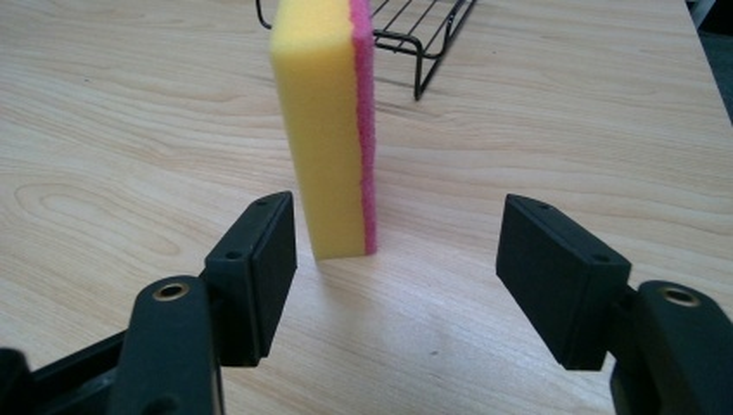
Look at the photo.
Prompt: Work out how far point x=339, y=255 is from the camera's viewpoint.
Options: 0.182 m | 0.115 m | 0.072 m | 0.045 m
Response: 0.182 m

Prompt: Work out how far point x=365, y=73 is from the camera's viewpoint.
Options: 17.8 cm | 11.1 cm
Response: 11.1 cm

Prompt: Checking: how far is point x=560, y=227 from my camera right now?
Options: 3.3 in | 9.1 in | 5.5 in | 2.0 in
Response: 3.3 in

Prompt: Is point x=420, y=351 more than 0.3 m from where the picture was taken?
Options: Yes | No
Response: No

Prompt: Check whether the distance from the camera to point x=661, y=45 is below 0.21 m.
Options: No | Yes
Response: No

